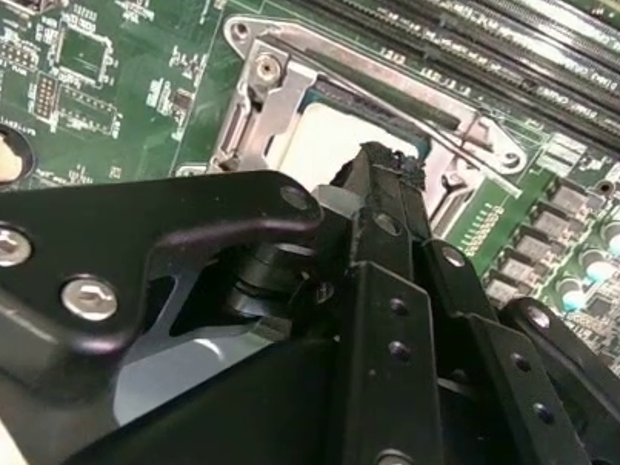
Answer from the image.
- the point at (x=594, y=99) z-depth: 17.5cm
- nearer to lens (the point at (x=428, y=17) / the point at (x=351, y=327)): the point at (x=351, y=327)
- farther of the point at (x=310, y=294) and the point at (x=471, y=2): the point at (x=471, y=2)
